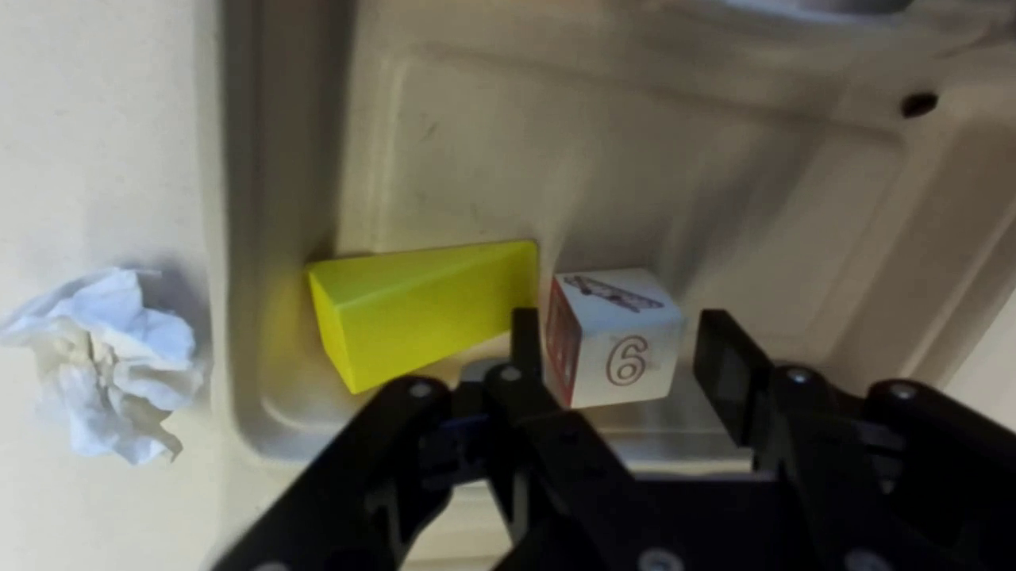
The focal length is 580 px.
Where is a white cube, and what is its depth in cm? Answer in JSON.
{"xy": [624, 342], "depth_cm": 15.7}
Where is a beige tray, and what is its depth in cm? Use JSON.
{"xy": [634, 158], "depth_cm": 16.7}
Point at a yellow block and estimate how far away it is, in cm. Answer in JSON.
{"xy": [429, 304], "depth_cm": 15.6}
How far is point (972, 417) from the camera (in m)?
0.11
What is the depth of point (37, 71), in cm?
12.8
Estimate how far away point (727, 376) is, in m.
0.15
